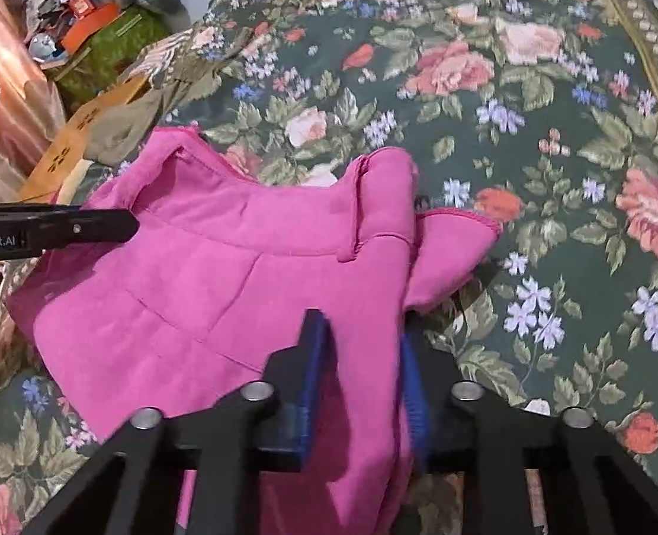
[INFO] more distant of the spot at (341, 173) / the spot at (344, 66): spot at (344, 66)
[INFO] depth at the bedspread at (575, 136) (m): 0.16
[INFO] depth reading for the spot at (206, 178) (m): 0.20
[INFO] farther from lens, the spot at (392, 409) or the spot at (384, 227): spot at (384, 227)
